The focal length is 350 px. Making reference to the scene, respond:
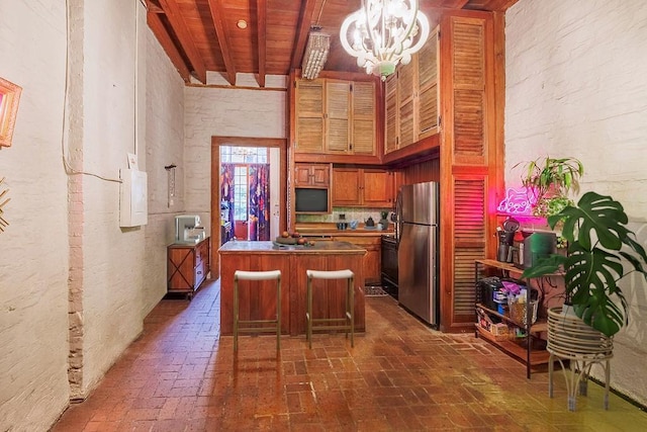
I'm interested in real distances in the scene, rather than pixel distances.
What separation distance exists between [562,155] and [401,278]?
2310 mm

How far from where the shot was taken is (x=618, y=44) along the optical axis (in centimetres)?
249

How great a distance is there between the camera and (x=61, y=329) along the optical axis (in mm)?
2232

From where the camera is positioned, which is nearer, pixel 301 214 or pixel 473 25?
pixel 473 25

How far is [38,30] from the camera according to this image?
1999 millimetres

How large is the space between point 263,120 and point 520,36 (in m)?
4.11

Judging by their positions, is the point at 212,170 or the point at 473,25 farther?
the point at 212,170

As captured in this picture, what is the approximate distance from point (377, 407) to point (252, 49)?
4863mm

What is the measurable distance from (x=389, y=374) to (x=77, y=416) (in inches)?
83.3

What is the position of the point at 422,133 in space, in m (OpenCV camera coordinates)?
(1.15, -0.97, 4.13)

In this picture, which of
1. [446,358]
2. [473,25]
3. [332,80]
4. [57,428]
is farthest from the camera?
[332,80]

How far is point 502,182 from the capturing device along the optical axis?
12.2ft

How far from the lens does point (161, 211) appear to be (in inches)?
186

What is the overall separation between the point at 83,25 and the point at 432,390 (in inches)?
136

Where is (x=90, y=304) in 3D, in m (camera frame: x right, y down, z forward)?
(-1.62, 0.61, 2.45)

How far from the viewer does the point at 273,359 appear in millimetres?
3014

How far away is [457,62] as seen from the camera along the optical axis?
12.0 ft

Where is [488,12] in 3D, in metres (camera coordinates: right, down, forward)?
(1.72, -2.11, 3.68)

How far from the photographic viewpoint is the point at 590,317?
2.09 meters

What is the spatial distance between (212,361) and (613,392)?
305cm

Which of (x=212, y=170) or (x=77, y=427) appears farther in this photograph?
(x=212, y=170)

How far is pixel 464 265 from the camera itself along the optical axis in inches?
146

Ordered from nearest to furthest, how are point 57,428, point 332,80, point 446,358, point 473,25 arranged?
point 57,428
point 446,358
point 473,25
point 332,80
